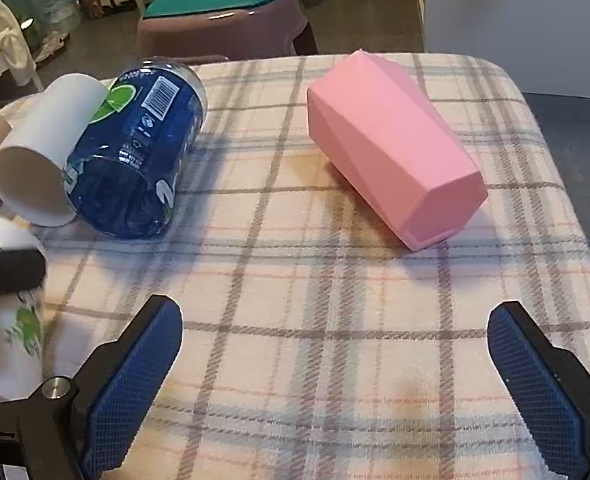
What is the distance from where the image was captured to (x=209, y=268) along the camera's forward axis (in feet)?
0.714

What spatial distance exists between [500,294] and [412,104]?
99 millimetres

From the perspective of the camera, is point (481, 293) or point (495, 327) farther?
point (481, 293)

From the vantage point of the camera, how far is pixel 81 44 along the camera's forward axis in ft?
6.800

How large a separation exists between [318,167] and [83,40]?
2.577 m

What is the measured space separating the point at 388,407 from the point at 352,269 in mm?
72

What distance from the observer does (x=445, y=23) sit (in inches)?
39.56

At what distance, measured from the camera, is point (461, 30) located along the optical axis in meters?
1.008

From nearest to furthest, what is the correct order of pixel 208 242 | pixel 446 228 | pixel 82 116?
pixel 446 228, pixel 208 242, pixel 82 116

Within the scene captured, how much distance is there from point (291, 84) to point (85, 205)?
0.630 ft

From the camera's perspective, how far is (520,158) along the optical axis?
22.9 centimetres

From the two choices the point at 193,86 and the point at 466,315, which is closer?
the point at 466,315

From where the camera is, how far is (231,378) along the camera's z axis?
0.176 meters

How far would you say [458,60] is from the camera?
12.54 inches

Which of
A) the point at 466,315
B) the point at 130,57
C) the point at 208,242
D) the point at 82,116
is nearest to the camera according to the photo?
the point at 466,315

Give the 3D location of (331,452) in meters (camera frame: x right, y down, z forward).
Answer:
(0.012, 0.083, 0.148)

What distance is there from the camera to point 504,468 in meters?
0.128

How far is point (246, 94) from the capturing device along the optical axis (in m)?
0.328

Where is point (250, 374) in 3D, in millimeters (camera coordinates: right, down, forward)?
(-20, 58, 176)

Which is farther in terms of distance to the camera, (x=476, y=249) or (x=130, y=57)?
(x=130, y=57)

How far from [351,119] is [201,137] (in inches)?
5.60

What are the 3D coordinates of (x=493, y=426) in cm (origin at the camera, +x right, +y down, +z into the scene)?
(7.5, 7.5, 14.0)

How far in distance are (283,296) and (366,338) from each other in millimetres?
45
